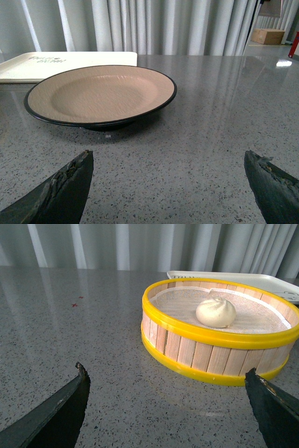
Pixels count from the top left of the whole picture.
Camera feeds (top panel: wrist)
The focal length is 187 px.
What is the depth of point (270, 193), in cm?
8.0
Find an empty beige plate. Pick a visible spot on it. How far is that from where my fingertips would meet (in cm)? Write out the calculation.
Where the fingertips would meet: at (164, 155), depth: about 10.0 cm
Empty beige plate: at (100, 93), depth: about 33.0 cm
Forward = object depth - fingertip depth = 33.0 - 10.0 = 23.0 cm
Right of the fingertips: about -9.5 cm
Down from the fingertips: about -5.9 cm
Straight-line distance = sqrt(forward^2 + right^2 + down^2) = sqrt(23.0^2 + (-9.5)^2 + (-5.9)^2) = 25.6 cm
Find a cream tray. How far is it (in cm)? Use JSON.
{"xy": [28, 70], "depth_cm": 50.7}
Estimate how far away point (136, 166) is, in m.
0.21
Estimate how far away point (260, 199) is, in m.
0.09
